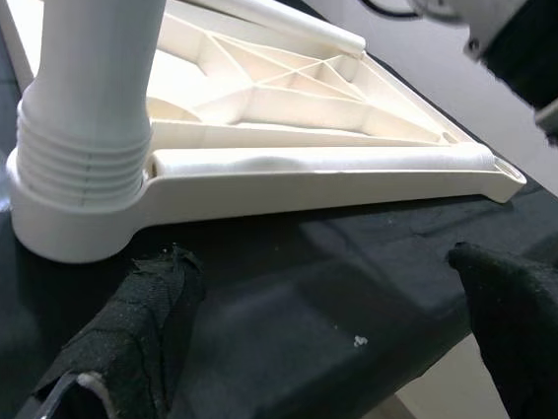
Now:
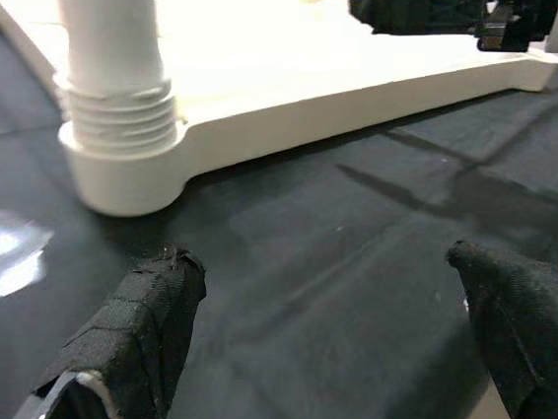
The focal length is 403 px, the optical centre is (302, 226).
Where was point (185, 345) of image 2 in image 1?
on the gripper
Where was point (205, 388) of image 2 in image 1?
hidden
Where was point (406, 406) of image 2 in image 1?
[308, 400]
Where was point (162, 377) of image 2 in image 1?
on the gripper
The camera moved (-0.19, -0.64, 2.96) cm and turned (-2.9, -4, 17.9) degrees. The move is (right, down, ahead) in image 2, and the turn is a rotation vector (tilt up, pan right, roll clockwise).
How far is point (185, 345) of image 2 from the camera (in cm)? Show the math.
Same point in image 1: it moves with the camera, so can't triangulate
Depth by eye ≈ 8.9 cm
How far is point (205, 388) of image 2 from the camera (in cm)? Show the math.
Same point in image 1: hidden, so can't triangulate
Depth by eye ≈ 14.7 cm
